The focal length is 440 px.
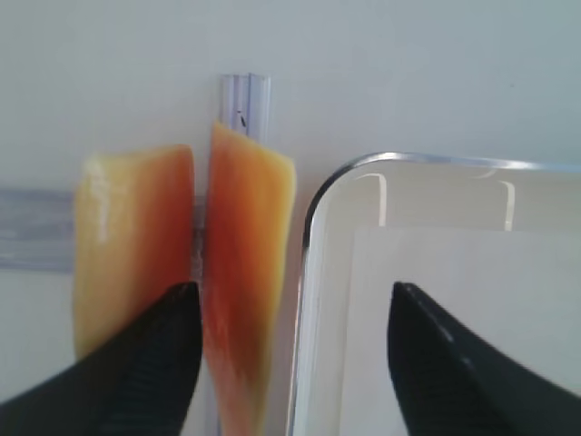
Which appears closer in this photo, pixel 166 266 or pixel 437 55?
pixel 166 266

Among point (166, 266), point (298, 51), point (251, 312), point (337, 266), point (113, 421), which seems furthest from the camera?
point (337, 266)

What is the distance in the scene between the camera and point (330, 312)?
0.651ft

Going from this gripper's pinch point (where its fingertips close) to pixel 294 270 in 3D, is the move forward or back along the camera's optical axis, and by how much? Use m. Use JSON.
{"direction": "forward", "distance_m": 0.072}

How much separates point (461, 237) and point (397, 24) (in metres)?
0.092

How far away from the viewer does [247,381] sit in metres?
0.110

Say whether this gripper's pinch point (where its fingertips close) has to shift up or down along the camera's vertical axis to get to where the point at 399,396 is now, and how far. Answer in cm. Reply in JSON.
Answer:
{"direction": "down", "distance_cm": 2.0}

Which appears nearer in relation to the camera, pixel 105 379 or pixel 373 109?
pixel 105 379

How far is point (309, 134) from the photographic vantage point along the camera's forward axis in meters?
0.181

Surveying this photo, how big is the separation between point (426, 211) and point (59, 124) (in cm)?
15.4

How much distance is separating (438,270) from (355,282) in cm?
3.7

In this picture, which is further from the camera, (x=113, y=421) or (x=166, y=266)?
(x=166, y=266)

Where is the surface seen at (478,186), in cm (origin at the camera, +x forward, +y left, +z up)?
(18.8, -7.9, 0.5)

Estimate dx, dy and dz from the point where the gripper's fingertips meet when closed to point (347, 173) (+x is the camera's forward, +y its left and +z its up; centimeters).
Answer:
(6.4, -2.2, 3.8)

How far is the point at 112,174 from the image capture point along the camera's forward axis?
0.283ft

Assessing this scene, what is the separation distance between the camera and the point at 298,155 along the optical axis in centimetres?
18.3

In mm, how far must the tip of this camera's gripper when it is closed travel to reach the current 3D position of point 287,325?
83

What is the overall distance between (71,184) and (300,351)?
12.1 cm

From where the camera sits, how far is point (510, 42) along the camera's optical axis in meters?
0.173

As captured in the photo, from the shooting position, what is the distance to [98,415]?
0.203ft

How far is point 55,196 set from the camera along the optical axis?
184 millimetres

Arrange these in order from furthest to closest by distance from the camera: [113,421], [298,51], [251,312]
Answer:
[298,51], [251,312], [113,421]

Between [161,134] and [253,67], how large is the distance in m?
0.046

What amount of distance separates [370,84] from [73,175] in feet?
0.413

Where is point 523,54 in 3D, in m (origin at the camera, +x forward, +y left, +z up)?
(0.174, -0.090, 0.056)

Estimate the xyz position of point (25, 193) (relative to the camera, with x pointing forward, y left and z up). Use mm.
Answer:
(184, 109, 2)

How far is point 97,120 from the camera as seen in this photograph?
17.8 centimetres
